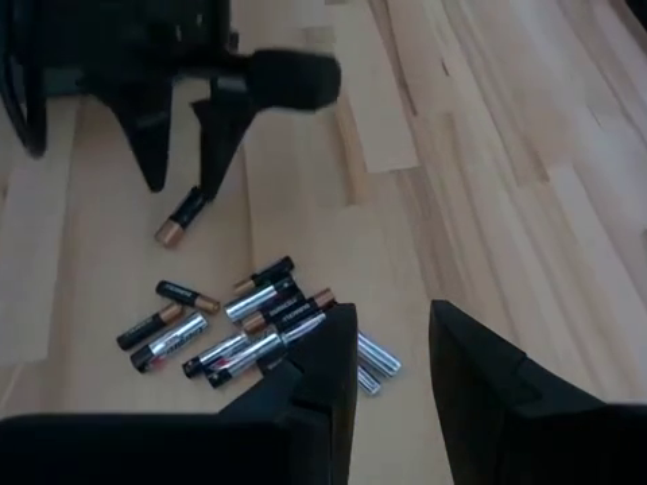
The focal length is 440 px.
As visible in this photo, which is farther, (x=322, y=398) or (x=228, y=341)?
(x=228, y=341)

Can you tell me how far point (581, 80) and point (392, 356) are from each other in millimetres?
303

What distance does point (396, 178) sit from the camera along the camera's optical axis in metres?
0.34

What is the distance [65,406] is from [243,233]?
0.15 m

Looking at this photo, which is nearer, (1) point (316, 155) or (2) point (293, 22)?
(1) point (316, 155)

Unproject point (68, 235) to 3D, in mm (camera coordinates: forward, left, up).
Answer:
(325, 186, 5)

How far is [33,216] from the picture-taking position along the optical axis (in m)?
0.33

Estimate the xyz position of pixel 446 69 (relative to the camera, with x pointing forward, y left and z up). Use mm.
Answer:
(388, -111, 155)

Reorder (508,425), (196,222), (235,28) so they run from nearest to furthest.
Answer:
1. (508,425)
2. (196,222)
3. (235,28)

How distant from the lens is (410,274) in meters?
0.30

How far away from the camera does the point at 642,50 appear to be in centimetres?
39.2

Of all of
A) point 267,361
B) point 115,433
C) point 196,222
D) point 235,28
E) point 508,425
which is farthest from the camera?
point 235,28

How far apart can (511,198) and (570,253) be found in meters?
0.06

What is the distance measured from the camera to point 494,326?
0.28 meters

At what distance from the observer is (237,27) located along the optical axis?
1.382 feet

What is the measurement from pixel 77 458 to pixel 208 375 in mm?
247

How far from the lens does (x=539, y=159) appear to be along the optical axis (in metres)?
0.34

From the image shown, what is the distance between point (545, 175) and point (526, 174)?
0.048ft

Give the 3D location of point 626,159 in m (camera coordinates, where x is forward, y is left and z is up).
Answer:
(0.338, -0.241, 0.066)

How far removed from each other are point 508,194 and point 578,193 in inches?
2.13

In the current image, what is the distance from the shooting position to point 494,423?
6.4cm

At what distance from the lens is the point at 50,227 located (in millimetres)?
329
